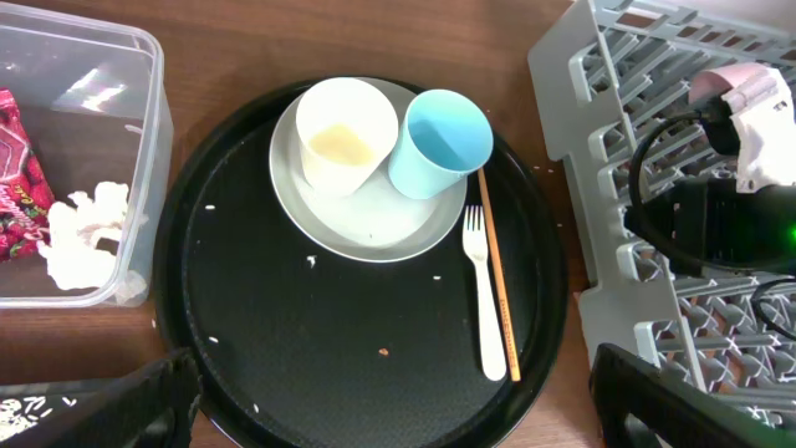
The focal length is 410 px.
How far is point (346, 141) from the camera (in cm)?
36.8
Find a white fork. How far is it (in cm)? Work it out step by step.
Pixel: (474, 237)
Opposite edges: (469, 207), (496, 379)
Apparent size = sqrt((496 - 469)^2 + (379 - 207)^2) = 174 px
Real size: about 16.3 cm
Distance = focal length * real size / apparent size = 410 * 16.3 / 174 = 38.4 cm
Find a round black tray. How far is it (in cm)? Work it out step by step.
Pixel: (332, 344)
Opposite edges: (154, 262), (565, 265)
Apparent size = sqrt((565 - 154)^2 + (265 - 262)^2) = 411 px
Real size: about 36.5 cm
Distance = focal length * real size / apparent size = 410 * 36.5 / 411 = 36.4 cm
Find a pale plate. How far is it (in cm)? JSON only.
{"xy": [377, 225], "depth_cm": 37.4}
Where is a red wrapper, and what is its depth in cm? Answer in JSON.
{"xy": [26, 194], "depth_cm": 29.5}
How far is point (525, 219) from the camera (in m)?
0.426
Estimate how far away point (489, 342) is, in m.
0.366
